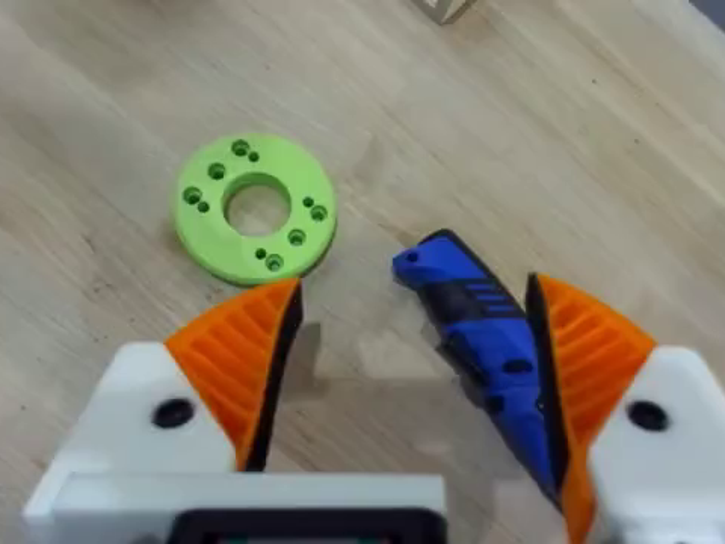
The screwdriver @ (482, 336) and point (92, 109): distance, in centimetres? About 25.8 centimeters
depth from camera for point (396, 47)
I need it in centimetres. About 37.1 centimeters
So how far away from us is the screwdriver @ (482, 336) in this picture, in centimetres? About 29.6 centimeters
